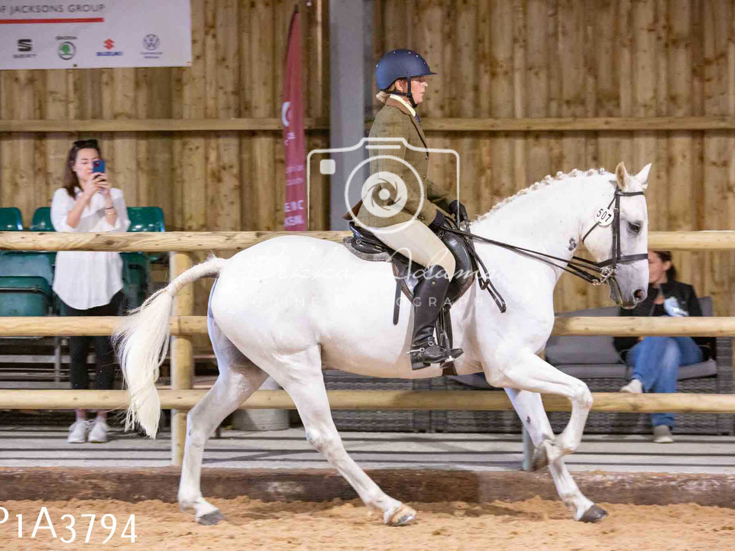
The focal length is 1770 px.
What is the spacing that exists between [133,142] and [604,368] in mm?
7764

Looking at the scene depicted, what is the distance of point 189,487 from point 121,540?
81cm

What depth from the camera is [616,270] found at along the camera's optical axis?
853 cm

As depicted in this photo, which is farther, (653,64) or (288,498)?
(653,64)

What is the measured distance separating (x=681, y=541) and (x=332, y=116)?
1040cm

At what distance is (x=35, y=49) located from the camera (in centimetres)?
1894

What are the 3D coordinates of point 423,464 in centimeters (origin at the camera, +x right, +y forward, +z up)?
(33, 1044, -112)

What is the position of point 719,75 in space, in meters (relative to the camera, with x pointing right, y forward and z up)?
(3.72, 18.75, 2.11)

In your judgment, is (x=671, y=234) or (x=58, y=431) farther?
(x=58, y=431)

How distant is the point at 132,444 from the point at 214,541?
3.75 metres

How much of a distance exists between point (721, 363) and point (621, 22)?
6.82 meters

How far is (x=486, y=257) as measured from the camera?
8.77 meters

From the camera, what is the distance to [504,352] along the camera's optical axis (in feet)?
27.7

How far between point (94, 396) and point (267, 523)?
5.02 feet

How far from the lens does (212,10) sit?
19.1m

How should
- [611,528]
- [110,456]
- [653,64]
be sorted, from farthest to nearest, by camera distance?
[653,64] → [110,456] → [611,528]

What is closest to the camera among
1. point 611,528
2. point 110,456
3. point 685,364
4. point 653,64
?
point 611,528

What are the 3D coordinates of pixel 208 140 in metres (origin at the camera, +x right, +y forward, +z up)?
(-1.72, 19.23, 1.46)

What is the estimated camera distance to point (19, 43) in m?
18.9

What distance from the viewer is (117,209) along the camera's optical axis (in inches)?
486

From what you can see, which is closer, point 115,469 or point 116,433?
point 115,469

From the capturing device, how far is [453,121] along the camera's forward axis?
18684mm

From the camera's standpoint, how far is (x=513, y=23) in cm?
1893
